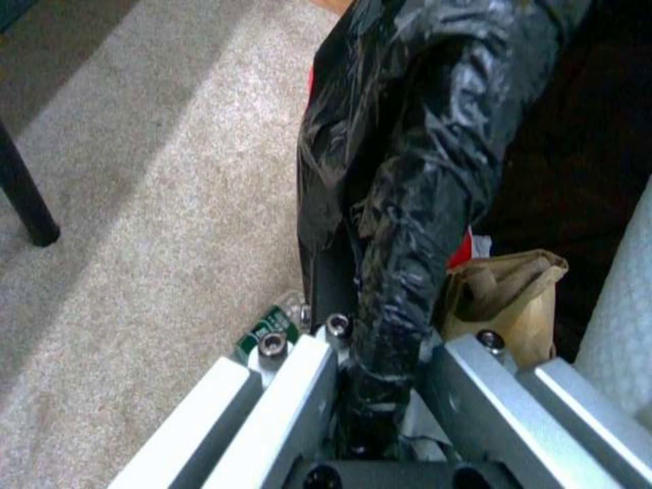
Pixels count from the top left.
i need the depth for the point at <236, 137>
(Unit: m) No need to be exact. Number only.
0.52
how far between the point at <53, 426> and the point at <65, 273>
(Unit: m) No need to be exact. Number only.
0.13
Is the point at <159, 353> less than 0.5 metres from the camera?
Yes
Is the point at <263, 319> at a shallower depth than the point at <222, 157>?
Yes
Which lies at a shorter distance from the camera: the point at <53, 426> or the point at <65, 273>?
point at <53, 426>
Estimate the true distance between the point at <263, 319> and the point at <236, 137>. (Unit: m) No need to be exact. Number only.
0.26
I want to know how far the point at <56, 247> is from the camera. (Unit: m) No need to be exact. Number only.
0.38
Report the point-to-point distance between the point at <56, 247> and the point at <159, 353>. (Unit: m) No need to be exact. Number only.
0.16
